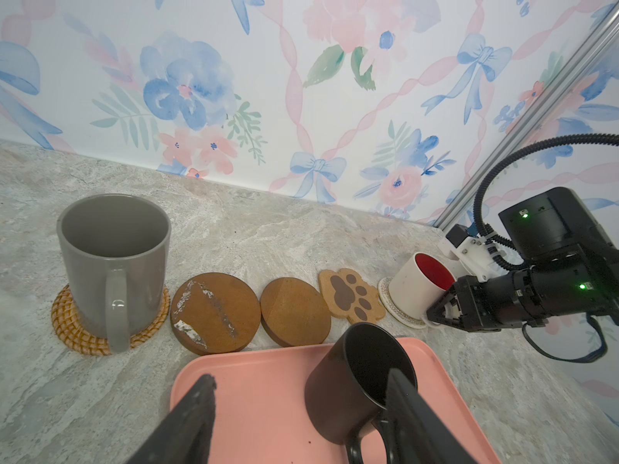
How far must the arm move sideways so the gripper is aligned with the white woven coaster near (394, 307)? 0.177 m to the right
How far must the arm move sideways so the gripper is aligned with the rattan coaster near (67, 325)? 0.224 m to the left
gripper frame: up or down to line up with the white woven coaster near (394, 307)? Down
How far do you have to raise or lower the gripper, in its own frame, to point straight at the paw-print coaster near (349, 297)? 0.194 m down
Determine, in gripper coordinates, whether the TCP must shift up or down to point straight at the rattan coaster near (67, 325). Down
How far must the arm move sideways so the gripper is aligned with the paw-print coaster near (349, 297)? 0.093 m to the right
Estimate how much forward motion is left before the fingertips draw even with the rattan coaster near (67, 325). Around 0.136 m
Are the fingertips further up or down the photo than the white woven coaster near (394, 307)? Down
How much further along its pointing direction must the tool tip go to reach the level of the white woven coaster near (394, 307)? Around 0.298 m
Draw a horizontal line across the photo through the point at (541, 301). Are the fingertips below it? Yes
